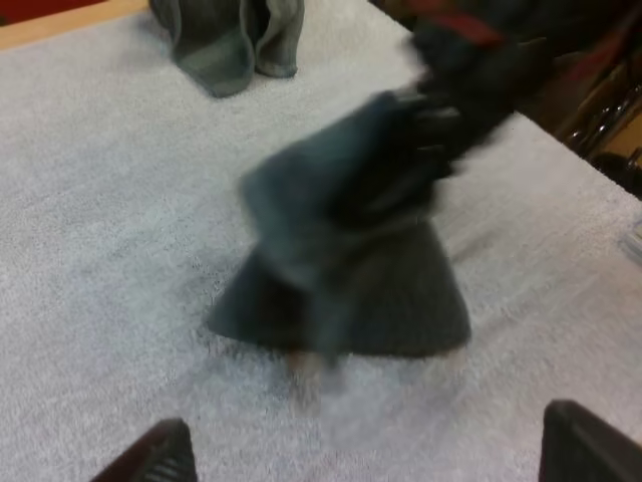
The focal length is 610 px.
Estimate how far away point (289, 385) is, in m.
0.426
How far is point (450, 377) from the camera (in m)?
0.461
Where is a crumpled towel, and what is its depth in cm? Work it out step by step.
Pixel: (226, 41)
Edges: (172, 49), (296, 49)
Span in pixels = 296 - 172 = 124 px
Real span ≈ 12.3 cm
Distance from the camera = focal length × real span / span in pixels = 610 × 12.3 / 124 = 60.5 cm
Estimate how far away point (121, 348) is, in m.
0.416
